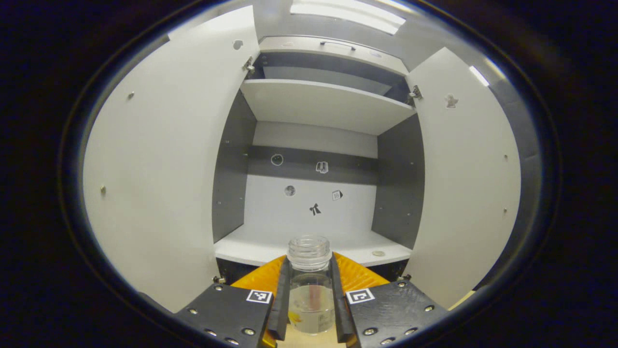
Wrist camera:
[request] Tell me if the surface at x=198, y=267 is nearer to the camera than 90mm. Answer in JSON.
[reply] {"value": false}
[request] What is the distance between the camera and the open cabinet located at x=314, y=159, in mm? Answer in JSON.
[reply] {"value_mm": 564}
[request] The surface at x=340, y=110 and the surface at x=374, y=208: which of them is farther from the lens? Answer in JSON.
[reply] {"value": "surface at x=374, y=208"}
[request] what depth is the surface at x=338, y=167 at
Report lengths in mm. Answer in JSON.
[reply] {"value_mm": 572}
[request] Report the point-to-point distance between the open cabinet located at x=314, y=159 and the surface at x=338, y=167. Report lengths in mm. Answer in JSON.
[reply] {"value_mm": 98}
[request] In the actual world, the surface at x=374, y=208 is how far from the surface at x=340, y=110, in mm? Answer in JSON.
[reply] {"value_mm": 441}
